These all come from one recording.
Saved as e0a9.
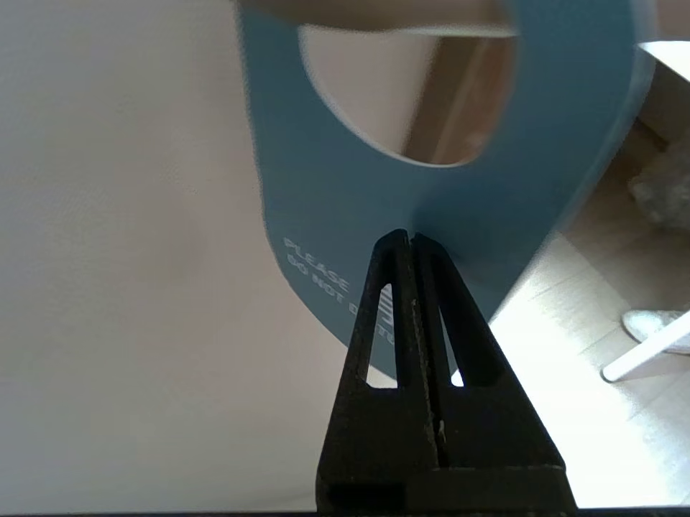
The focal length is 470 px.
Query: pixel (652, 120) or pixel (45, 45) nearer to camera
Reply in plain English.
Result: It's pixel (45, 45).
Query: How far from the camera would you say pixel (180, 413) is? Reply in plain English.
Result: About 41.1 cm.
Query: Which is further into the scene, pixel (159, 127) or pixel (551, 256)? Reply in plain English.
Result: Probably pixel (551, 256).
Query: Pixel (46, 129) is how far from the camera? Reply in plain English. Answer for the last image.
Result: Roughly 16.4 cm from the viewpoint.
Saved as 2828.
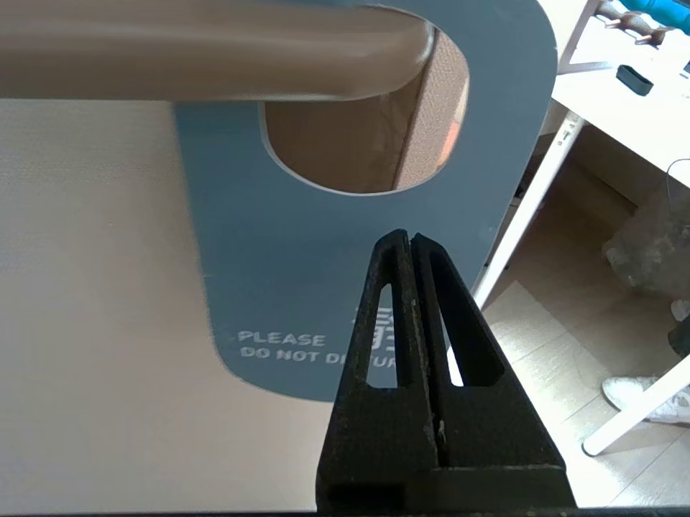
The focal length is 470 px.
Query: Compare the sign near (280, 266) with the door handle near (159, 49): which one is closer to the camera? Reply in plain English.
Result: Should be the door handle.
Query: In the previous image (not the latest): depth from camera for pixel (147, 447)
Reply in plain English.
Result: About 45.6 cm from the camera.
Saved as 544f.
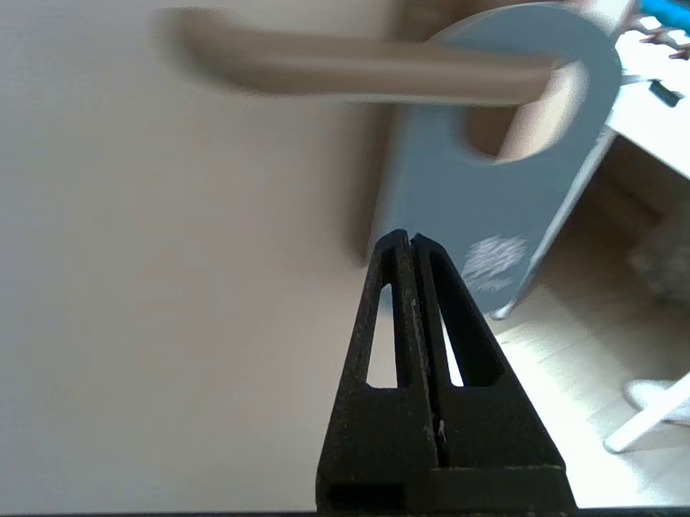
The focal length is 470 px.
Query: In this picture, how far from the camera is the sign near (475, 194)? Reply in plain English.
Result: 22.4 cm, roughly.
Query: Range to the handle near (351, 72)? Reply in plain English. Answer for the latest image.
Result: Around 14.6 cm.
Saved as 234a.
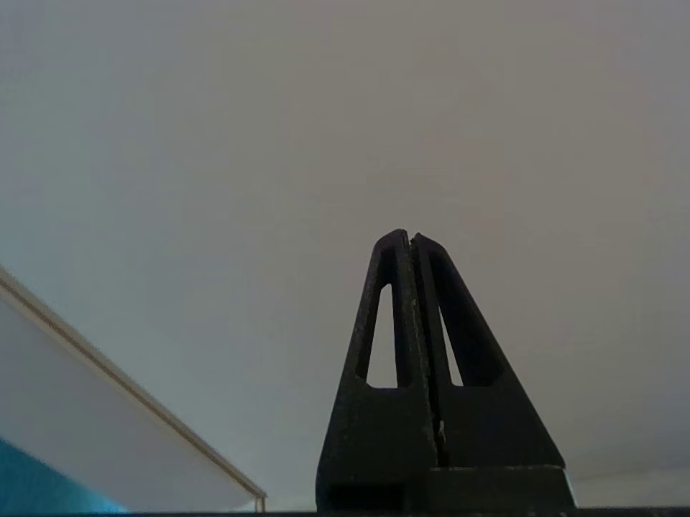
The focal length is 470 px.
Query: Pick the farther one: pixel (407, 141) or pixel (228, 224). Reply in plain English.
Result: That would be pixel (228, 224).
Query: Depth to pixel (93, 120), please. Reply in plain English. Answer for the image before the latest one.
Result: Around 21.5 cm.
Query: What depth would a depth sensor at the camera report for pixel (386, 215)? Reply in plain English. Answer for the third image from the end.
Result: Approximately 14.0 cm.
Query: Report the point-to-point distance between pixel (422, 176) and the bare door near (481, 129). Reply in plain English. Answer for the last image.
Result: Roughly 6.7 cm in a straight line.
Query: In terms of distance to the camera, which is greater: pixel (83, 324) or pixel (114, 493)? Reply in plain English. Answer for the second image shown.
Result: My answer is pixel (114, 493).
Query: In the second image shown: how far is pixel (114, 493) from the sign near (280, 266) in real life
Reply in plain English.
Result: 34.4 cm
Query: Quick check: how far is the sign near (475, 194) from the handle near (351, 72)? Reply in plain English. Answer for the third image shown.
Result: Estimated: 10.2 cm.
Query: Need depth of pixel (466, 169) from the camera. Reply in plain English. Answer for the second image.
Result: Close to 13.0 cm.
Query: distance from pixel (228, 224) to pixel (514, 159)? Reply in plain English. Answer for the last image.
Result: roughly 28.4 cm
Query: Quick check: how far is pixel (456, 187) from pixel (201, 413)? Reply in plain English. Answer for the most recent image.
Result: Roughly 55.0 cm.
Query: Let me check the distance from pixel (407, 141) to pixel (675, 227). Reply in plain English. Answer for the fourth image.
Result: About 29.6 cm, straight-line.
